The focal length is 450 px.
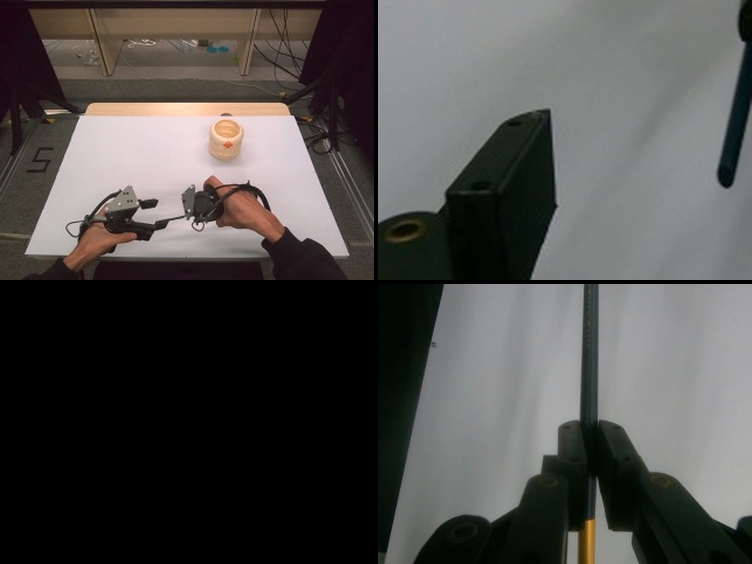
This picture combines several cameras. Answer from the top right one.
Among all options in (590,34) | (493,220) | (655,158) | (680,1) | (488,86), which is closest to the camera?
(493,220)

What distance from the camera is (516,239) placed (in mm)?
82

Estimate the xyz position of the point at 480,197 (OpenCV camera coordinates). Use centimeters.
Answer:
(-1.3, 0.9, 7.4)

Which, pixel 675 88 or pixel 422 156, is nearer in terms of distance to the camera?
pixel 422 156

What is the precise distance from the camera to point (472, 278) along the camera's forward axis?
7.8 centimetres

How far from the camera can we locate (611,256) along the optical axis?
7.30 inches

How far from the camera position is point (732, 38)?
275mm

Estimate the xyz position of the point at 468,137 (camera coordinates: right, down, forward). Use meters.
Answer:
(-0.044, -0.001, 0.223)

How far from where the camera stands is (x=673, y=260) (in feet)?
0.60

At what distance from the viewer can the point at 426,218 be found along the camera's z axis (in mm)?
75

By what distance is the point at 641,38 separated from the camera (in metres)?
0.27

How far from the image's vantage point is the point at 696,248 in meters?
0.19

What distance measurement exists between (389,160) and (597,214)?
0.10 m

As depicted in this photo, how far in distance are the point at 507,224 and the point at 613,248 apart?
0.388ft

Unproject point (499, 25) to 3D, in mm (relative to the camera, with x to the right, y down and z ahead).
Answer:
(-38, -69, 276)

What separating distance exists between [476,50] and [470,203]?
20.0cm

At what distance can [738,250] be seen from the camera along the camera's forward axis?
18.6 centimetres

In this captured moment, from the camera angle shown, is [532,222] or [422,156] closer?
[532,222]

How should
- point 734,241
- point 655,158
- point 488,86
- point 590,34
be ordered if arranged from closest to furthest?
1. point 734,241
2. point 655,158
3. point 488,86
4. point 590,34

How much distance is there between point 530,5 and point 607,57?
66mm

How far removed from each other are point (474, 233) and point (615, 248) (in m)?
0.12

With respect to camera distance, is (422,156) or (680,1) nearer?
(422,156)
